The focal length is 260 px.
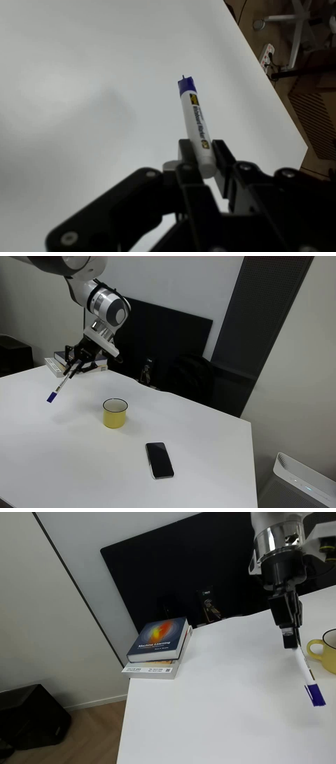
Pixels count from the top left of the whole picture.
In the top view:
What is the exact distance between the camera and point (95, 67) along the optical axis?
1.005 feet

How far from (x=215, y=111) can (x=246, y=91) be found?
0.094 meters

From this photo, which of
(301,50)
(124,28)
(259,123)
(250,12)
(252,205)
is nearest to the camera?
(252,205)

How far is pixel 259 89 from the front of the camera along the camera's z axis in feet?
1.699

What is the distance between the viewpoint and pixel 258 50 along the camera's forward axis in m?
1.730

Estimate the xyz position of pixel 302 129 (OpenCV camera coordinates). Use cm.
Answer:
(108.6, 2.7, 212.6)

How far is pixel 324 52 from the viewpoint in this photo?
2.045m

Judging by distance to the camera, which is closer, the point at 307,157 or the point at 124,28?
the point at 124,28

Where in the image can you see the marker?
(196,122)

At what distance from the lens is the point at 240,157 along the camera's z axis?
19.10 inches

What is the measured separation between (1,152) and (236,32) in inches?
16.20

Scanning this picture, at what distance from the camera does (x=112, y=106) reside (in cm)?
32.1

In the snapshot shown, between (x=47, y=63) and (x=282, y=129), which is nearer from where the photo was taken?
(x=47, y=63)

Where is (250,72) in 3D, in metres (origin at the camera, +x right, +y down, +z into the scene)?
(0.157, -0.101, 0.497)

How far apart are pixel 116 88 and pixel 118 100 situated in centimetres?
1.5

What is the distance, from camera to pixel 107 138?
317mm

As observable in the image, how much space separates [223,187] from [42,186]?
0.212m

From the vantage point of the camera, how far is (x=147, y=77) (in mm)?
353
